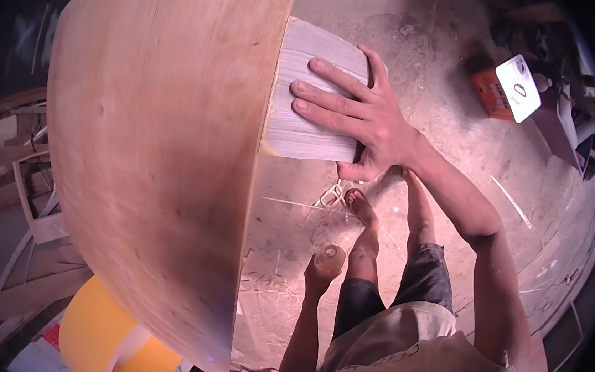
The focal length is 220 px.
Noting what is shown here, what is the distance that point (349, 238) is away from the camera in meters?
1.17

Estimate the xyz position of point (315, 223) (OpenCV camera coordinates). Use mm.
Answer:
(99, 205, 1201)

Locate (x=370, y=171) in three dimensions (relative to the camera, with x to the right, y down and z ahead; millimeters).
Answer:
(86, -17, 249)

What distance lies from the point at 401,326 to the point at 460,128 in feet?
2.96

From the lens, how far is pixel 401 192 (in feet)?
3.31

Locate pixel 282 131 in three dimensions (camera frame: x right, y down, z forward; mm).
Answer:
(-14, -52, 206)

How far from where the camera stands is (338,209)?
3.701 ft

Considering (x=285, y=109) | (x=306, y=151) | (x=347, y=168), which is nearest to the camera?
(x=285, y=109)

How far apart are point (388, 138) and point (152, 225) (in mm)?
352

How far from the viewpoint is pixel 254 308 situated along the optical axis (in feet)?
5.06

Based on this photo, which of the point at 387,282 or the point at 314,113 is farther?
the point at 387,282

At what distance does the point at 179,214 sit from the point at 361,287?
1.618 feet

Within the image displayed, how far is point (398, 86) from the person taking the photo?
0.85 meters

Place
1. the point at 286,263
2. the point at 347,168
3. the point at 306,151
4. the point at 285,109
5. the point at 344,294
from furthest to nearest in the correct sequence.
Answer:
the point at 286,263 → the point at 344,294 → the point at 347,168 → the point at 306,151 → the point at 285,109

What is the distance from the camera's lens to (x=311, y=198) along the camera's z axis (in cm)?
116.2

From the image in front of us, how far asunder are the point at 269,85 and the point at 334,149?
104 mm

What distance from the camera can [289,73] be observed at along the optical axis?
0.18m

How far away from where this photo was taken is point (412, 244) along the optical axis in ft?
1.82

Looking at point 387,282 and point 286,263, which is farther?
point 286,263

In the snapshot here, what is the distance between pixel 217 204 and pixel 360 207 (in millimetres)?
914

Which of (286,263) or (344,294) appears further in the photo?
(286,263)

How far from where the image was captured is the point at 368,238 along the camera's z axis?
0.81 meters

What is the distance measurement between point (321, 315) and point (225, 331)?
133.0 centimetres
